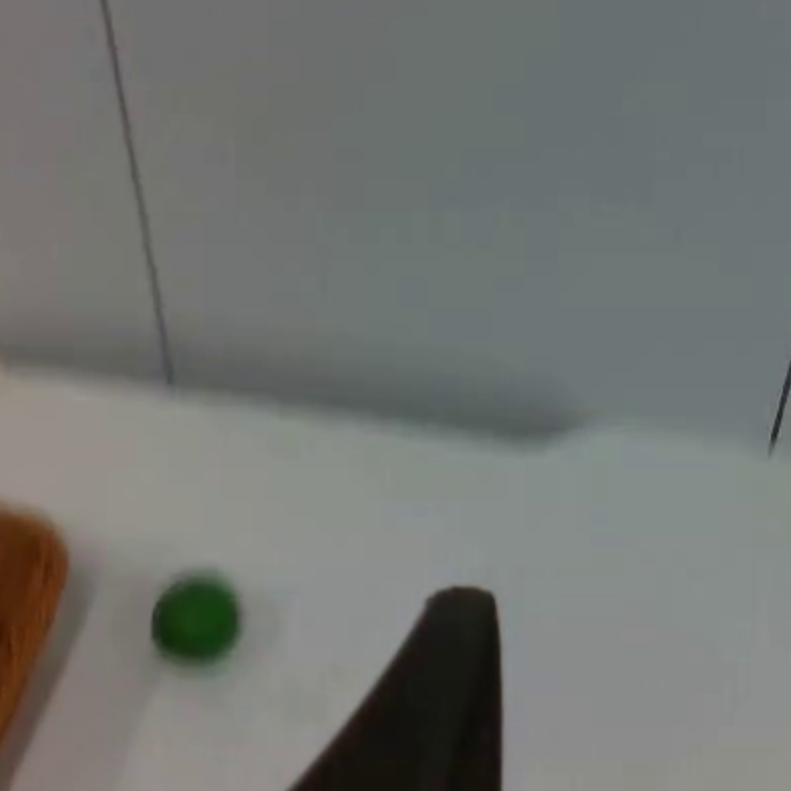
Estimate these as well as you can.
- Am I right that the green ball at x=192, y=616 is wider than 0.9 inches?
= Yes
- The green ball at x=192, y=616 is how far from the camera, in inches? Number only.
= 24.5
